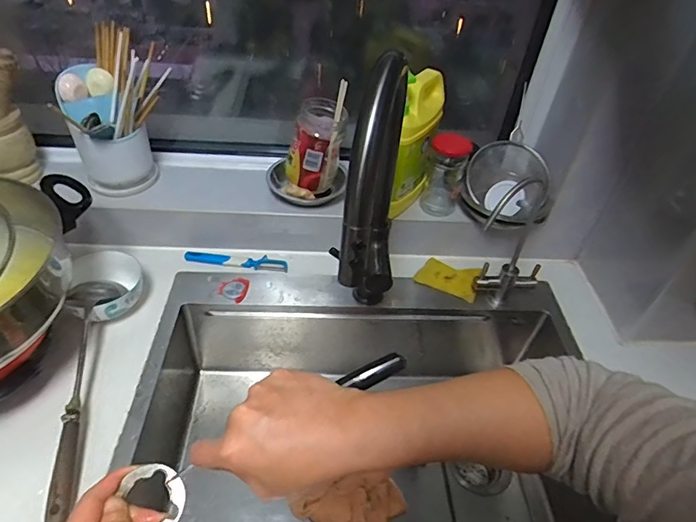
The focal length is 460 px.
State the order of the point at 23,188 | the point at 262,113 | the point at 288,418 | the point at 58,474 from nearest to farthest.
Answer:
the point at 288,418, the point at 58,474, the point at 23,188, the point at 262,113

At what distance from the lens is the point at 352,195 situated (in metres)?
0.432

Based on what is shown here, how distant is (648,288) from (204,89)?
112.6 centimetres

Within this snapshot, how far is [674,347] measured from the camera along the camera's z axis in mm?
779

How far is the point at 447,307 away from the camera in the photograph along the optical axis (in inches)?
31.82

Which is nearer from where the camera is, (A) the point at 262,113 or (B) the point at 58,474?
(B) the point at 58,474

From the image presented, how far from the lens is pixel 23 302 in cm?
58.8

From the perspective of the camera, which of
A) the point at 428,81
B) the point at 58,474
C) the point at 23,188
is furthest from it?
the point at 428,81

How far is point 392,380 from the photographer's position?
0.913 metres

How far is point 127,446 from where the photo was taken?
1.953 ft

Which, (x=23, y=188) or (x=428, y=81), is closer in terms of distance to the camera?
(x=23, y=188)

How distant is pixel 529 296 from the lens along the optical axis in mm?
825

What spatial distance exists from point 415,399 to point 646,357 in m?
0.626

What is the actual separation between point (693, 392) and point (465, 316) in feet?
1.279

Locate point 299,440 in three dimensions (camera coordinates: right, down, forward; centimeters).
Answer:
(-3.3, 12.2, 31.3)

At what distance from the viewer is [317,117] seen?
2.682 ft

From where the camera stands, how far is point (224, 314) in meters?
0.781

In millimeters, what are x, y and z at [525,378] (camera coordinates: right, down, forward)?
(138, 92, 362)

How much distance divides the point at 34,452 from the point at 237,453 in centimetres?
42.6

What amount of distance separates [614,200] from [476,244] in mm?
251

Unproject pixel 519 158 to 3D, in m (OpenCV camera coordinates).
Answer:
(0.311, -0.186, 0.842)

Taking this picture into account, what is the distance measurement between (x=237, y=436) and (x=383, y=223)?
0.441 metres

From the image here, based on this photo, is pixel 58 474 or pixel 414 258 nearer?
pixel 58 474
